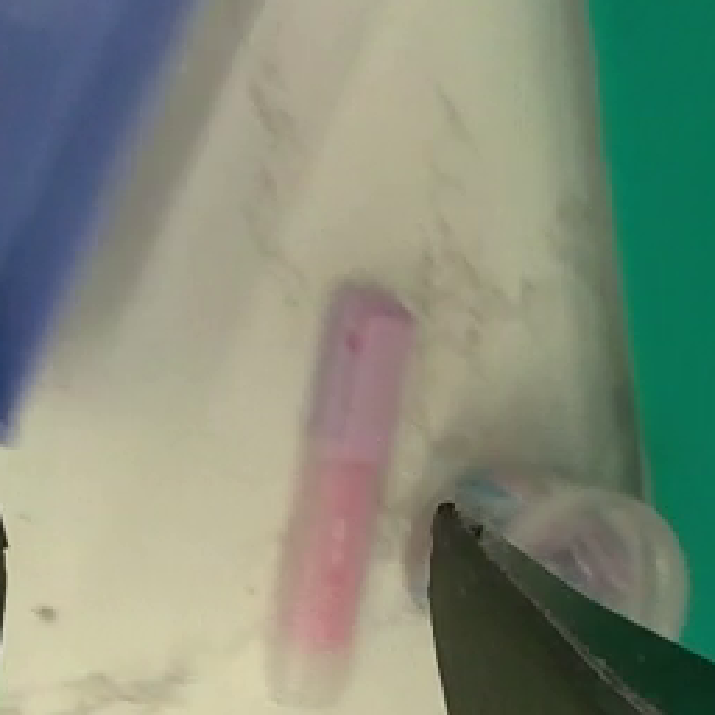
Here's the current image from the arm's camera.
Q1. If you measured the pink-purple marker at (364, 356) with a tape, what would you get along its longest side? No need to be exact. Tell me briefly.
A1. The estimate for the length of the pink-purple marker at (364, 356) is 5 inches.

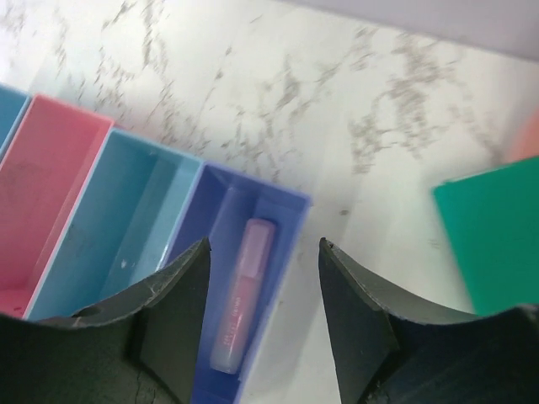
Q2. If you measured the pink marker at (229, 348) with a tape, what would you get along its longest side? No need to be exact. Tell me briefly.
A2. The estimate for the length of the pink marker at (229, 348) is 5 inches.

